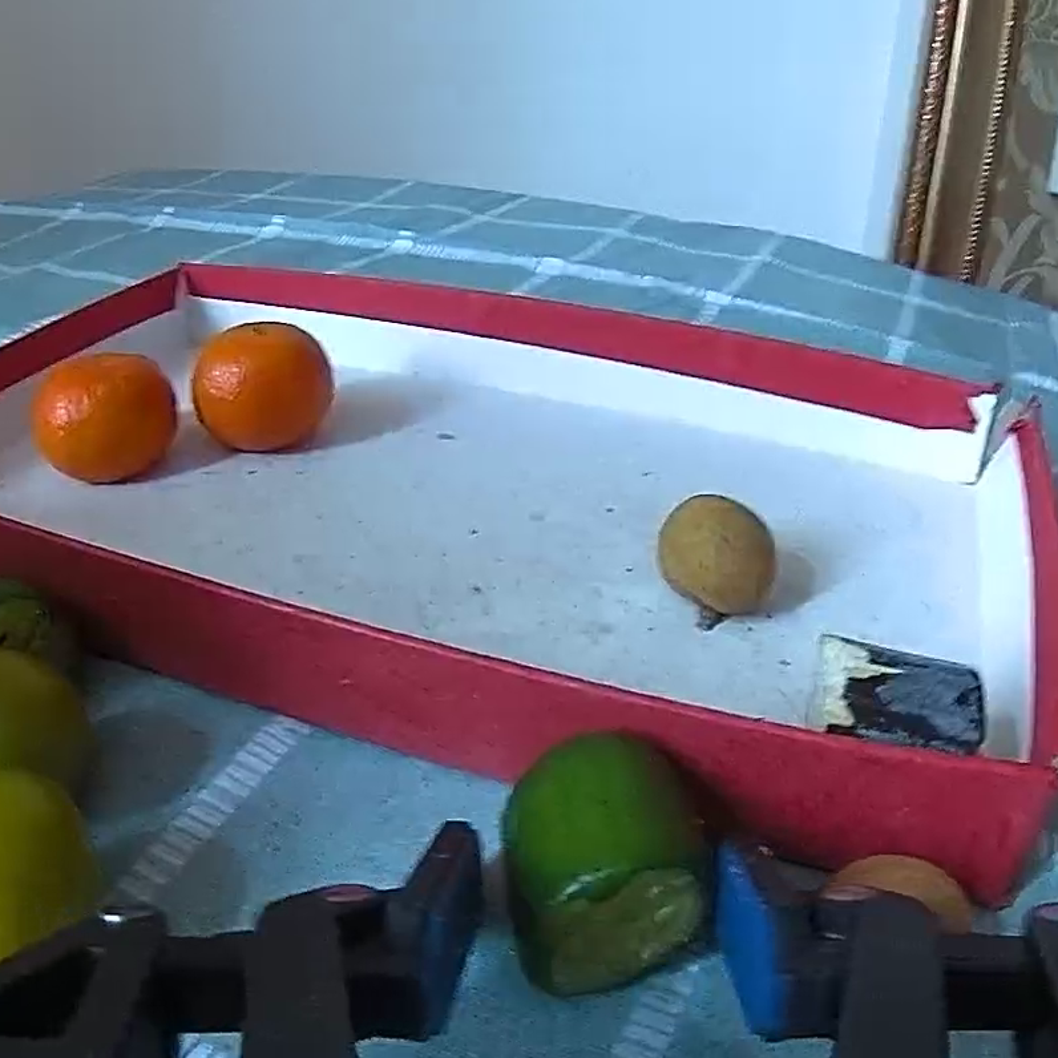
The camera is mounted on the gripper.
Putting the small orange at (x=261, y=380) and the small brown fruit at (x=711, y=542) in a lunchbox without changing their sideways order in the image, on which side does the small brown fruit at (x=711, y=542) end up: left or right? right
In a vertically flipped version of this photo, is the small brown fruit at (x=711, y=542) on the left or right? right
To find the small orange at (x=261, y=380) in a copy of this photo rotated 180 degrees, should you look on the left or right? right
